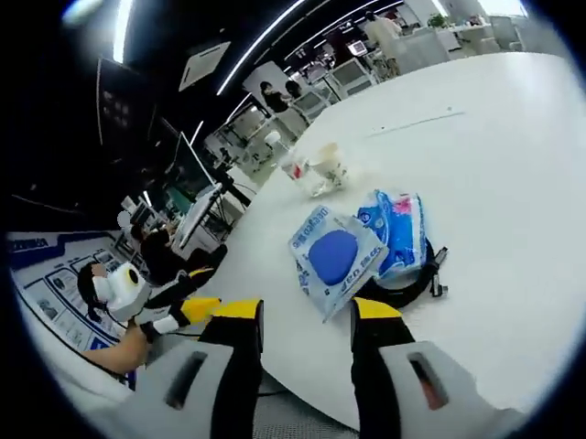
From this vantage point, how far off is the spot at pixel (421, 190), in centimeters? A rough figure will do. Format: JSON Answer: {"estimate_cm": 26}
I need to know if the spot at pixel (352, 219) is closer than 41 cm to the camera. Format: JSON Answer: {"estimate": true}
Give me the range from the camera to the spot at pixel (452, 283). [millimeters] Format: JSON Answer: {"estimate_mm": 150}
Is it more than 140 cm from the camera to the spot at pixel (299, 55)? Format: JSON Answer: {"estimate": true}
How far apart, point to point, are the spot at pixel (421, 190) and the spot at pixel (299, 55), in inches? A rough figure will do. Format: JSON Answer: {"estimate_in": 148}
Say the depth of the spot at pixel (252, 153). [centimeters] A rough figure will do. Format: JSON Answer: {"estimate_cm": 483}
